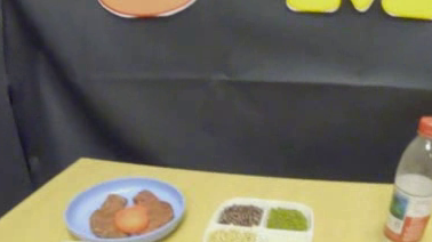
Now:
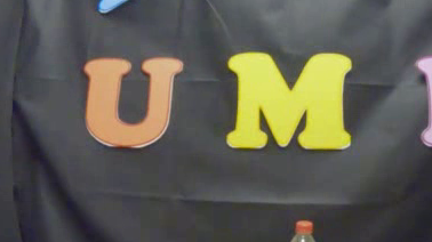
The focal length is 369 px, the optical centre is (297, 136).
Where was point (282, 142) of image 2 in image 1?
[361, 5]
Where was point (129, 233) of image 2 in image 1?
[156, 129]
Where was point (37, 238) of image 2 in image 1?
[41, 147]
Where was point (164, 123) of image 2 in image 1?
out of view
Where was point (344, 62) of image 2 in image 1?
out of view
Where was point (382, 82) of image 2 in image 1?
out of view
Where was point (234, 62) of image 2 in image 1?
out of view
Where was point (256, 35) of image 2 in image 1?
out of view
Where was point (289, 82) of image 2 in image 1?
out of view
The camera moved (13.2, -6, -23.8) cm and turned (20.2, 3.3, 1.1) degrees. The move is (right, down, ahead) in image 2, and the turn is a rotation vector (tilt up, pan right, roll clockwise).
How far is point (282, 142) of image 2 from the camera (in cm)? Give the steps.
Match in image 1: (361, 5)
Lens distortion: too large to triangulate
Depth by eye ≈ 104.4 cm
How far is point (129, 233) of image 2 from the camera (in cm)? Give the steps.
Match in image 1: (156, 129)
Lens distortion: too large to triangulate
Depth by eye ≈ 98.5 cm
